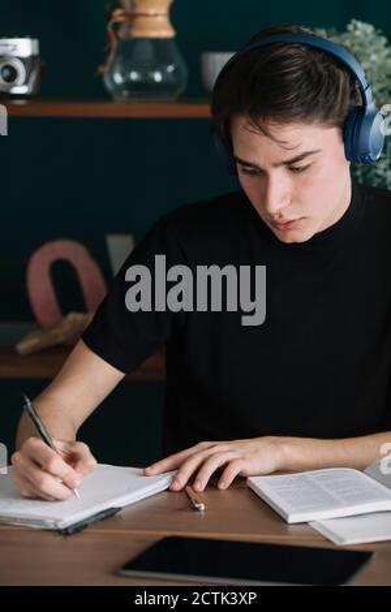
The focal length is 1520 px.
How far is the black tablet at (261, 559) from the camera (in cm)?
166.0
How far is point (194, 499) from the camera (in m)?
1.89
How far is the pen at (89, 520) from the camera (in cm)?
180.5
